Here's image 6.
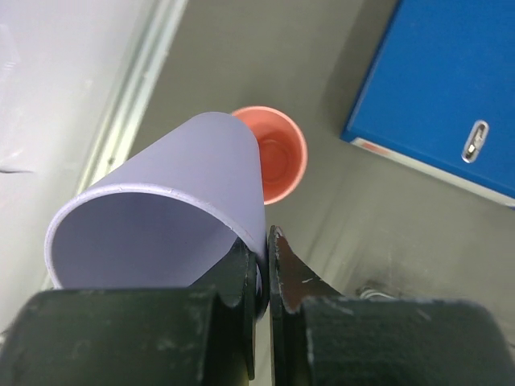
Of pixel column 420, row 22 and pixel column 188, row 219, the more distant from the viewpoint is pixel column 420, row 22.
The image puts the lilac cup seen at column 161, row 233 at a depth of 17.4 centimeters.
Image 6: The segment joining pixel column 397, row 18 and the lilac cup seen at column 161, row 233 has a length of 30.0 centimeters.
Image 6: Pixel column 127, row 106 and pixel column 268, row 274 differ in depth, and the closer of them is pixel column 268, row 274.
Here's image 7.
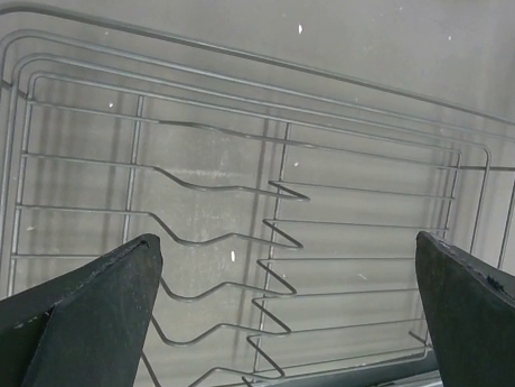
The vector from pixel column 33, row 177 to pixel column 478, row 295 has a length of 26.6 centimeters.
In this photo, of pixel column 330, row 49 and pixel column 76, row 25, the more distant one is pixel column 330, row 49.
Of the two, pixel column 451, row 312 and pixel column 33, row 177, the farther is pixel column 33, row 177.
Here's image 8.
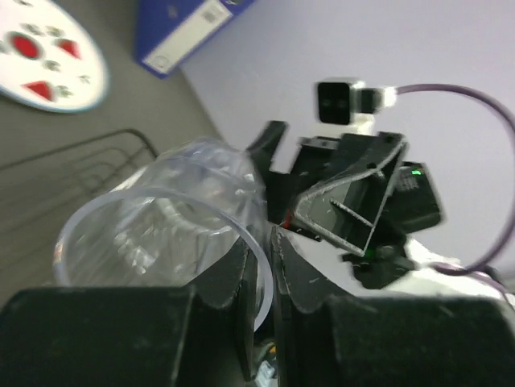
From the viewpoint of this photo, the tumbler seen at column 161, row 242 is 18.4 centimeters away.
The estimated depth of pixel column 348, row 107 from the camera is 29.9 centimeters.
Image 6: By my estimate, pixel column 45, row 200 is 43.8 centimeters from the camera.
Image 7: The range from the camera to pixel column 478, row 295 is 9.6 centimeters.
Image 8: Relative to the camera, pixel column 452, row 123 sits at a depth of 63.1 centimeters.
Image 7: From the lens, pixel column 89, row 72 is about 28.4 centimeters away.
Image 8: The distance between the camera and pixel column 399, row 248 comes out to 37.2 centimeters.
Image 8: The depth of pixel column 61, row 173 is 40.5 centimeters.
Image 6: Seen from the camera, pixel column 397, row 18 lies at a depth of 30.5 centimeters.
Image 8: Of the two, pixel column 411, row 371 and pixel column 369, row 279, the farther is pixel column 369, row 279.
